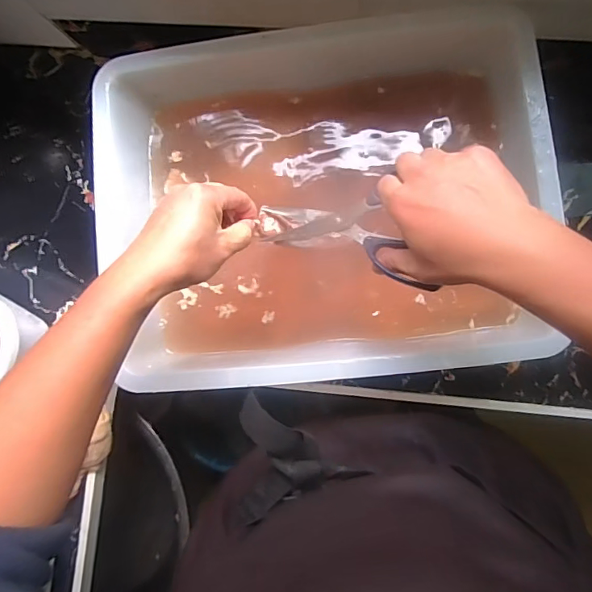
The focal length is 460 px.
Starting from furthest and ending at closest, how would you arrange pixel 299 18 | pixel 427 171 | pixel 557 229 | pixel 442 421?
1. pixel 299 18
2. pixel 442 421
3. pixel 427 171
4. pixel 557 229

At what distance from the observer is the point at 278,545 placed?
292 millimetres

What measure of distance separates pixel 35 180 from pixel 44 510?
0.527 m

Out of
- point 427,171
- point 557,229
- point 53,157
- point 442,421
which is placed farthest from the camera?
point 53,157

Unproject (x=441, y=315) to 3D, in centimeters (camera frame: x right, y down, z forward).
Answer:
(17.8, 2.3, 55.5)

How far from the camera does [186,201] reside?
0.368 meters

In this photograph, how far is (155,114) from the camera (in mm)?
576

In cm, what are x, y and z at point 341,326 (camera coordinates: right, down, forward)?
(5.8, 3.6, 58.0)

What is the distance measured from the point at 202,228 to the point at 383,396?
0.375 metres

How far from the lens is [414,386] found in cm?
62.4

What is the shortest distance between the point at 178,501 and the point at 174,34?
0.745 metres

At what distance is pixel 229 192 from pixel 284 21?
301 millimetres

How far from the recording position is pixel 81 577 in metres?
0.697

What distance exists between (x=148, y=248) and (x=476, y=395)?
0.465m

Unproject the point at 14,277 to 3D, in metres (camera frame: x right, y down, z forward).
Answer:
(-0.403, -0.031, 0.696)

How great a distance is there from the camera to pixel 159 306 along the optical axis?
23.65 inches

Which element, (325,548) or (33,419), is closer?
(325,548)

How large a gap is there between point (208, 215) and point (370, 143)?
274 mm

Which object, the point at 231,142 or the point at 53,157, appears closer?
the point at 231,142

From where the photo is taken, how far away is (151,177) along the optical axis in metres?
0.598

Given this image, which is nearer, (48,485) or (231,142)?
(48,485)

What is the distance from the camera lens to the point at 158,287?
36.1 centimetres

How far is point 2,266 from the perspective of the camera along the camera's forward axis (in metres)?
0.697
